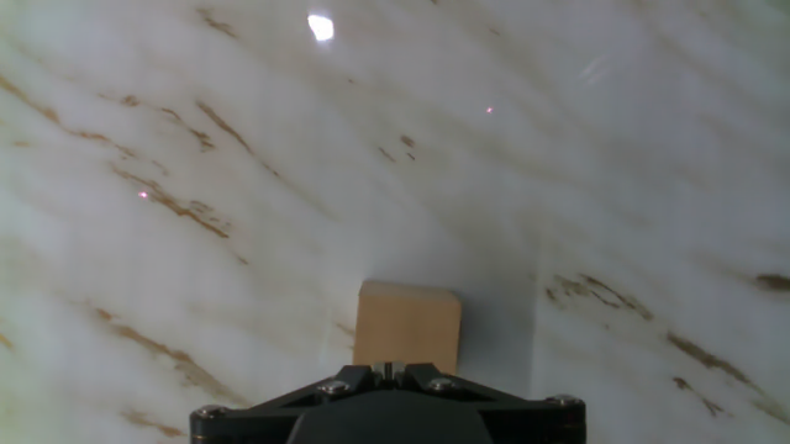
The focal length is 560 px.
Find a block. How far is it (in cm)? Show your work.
Pixel: (407, 313)
Edges: (357, 322), (458, 332)
Apparent size = sqrt((458 - 357)^2 + (332 - 322)^2) = 101 px
Actual size: about 5.8 cm
Depth = focal length * actual size / apparent size = 560 * 5.8 / 101 = 32.2 cm
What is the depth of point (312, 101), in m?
0.376
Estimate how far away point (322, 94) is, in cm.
37.6
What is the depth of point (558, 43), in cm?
38.2
